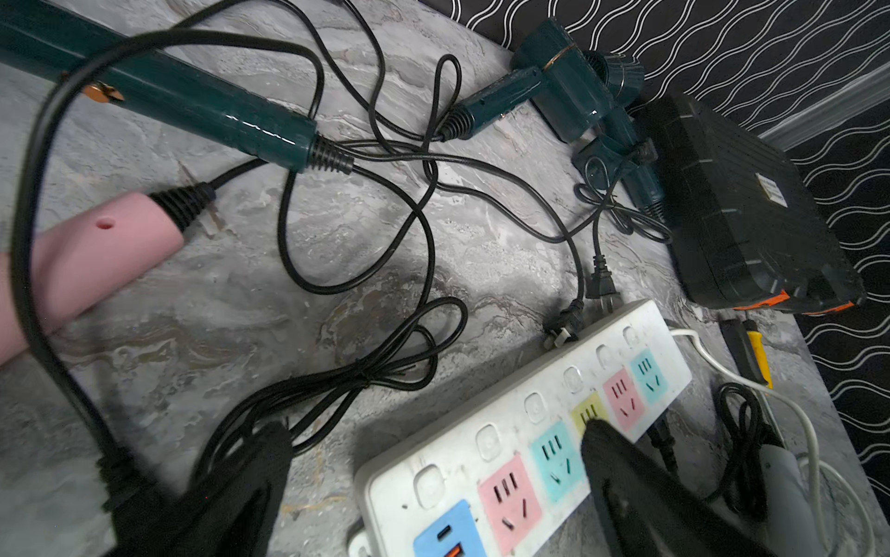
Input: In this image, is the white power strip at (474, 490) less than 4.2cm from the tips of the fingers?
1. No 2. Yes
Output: 1. No
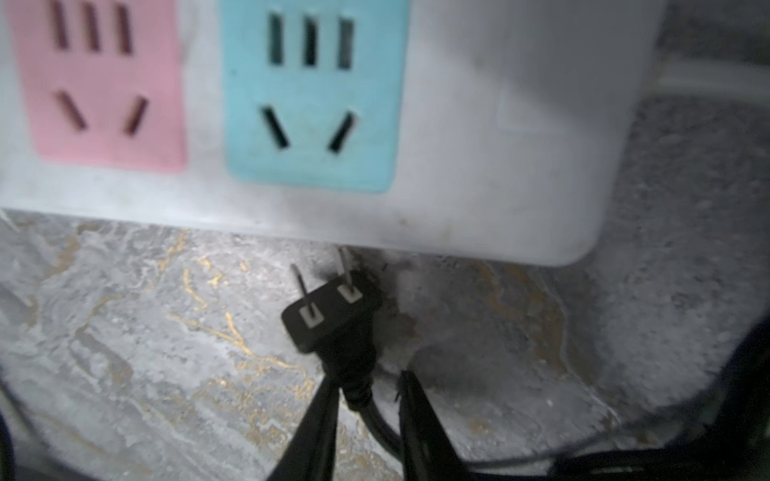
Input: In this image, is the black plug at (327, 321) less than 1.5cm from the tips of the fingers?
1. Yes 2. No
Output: 2. No
